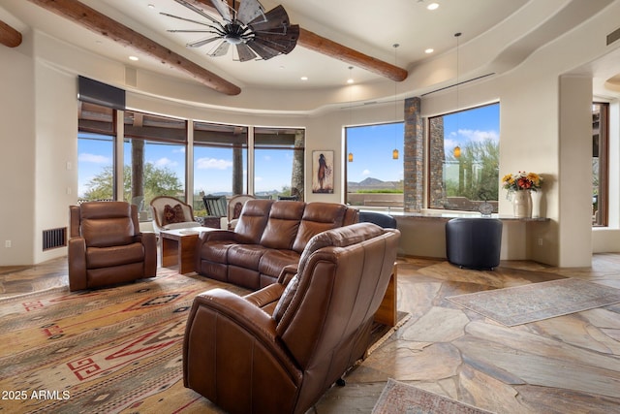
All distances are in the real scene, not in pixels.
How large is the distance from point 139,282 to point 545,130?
633cm

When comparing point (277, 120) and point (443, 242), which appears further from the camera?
point (277, 120)

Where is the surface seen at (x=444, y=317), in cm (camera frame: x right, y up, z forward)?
(129, -106, 298)

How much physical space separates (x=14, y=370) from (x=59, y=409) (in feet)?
2.23

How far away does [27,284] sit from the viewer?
387 centimetres

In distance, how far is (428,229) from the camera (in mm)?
5590

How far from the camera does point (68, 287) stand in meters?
3.75

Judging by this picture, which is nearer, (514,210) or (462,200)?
(514,210)

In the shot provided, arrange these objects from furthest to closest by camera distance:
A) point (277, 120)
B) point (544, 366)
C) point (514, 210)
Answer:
point (277, 120), point (514, 210), point (544, 366)

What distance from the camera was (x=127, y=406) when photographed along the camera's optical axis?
1712mm

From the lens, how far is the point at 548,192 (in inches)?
191

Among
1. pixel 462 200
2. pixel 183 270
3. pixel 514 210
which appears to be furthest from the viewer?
pixel 462 200

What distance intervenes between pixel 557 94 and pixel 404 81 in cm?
275

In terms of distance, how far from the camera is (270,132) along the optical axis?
8734 millimetres

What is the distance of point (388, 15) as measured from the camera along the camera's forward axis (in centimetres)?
458

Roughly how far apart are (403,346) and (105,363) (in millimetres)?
2160

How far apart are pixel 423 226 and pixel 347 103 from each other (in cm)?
359

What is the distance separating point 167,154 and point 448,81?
6433 mm

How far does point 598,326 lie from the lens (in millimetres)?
2783

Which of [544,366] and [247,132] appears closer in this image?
[544,366]

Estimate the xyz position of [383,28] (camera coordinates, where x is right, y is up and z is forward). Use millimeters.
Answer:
(1177, 2868, 4996)

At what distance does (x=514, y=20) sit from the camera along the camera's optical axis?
4484 millimetres

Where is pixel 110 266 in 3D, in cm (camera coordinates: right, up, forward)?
(-241, -72, 376)
